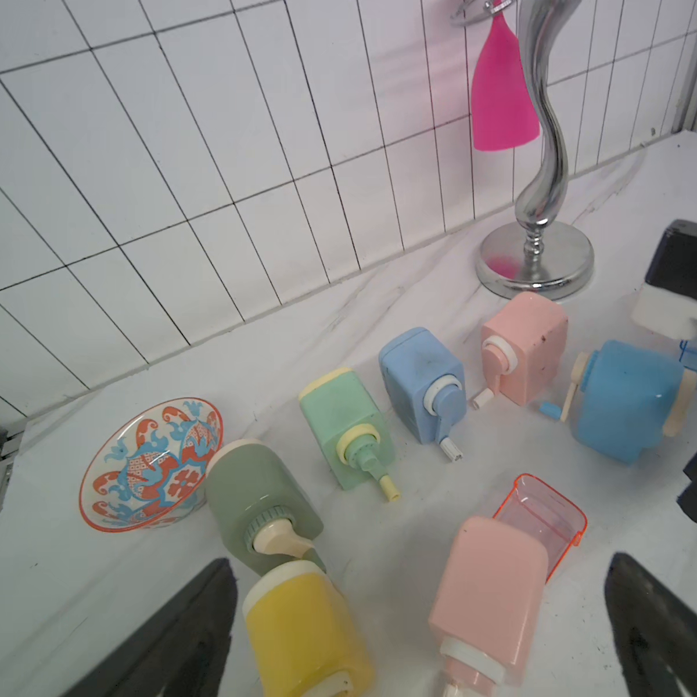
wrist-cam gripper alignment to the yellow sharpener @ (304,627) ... Left: 5.4 centimetres, then down: 12.9 centimetres.
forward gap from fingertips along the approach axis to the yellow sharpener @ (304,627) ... 6.1 centimetres.
